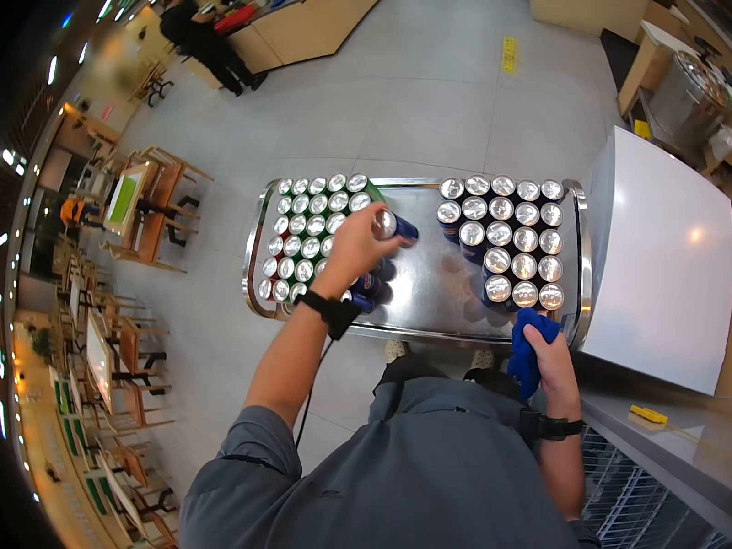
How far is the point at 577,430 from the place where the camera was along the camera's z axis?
29.2 cm

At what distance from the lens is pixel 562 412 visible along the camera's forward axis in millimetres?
313

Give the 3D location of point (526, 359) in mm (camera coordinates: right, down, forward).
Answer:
(239, 129, 364)

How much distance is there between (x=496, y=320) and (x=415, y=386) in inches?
10.10

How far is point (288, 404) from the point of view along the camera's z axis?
358 mm

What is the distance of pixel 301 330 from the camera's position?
1.249ft

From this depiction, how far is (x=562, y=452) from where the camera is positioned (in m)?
0.28

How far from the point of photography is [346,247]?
41.6 cm

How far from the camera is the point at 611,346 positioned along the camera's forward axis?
0.41m

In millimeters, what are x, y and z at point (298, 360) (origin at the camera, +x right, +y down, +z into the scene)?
(-96, 116, 371)

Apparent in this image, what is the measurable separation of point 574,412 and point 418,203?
2.098ft

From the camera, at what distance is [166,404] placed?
2.28 meters

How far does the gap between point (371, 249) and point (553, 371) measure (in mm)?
337

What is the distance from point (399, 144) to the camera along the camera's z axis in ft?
5.47

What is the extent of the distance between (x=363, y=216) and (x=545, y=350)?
347 millimetres

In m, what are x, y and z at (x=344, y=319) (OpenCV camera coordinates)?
(-0.036, 0.071, 0.454)

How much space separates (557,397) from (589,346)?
21.0 centimetres
